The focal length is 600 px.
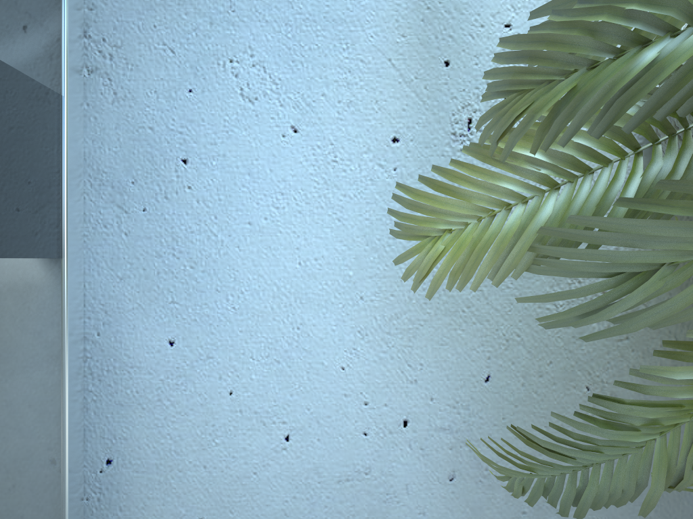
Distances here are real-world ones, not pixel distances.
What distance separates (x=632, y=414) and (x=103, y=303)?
0.79 m

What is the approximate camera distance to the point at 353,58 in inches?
38.6

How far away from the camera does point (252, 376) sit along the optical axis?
3.21 feet

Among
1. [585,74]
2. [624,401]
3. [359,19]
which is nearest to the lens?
[585,74]

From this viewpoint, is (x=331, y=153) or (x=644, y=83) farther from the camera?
(x=331, y=153)

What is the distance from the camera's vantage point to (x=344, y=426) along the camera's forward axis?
98 centimetres

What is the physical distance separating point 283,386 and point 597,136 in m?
0.69

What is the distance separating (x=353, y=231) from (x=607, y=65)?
597mm

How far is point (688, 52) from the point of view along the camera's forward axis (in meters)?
0.35

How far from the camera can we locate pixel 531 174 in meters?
0.56

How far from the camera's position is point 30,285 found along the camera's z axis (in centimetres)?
82

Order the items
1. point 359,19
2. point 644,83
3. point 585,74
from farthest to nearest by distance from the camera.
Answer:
1. point 359,19
2. point 585,74
3. point 644,83

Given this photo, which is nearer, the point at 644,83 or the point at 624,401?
the point at 644,83

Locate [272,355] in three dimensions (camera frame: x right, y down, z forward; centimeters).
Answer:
(-12, 16, 98)

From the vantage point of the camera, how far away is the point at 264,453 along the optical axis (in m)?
0.98

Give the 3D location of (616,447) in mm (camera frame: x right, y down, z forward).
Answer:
(269, 187, 598)

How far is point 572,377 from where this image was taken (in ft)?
3.21

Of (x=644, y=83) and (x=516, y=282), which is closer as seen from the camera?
(x=644, y=83)

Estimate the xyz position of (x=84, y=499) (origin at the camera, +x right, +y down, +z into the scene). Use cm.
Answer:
(-43, 39, 98)

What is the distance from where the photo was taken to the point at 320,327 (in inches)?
38.5

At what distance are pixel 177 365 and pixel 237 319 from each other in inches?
4.9

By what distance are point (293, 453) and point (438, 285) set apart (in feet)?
1.57

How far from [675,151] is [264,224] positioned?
2.04 feet
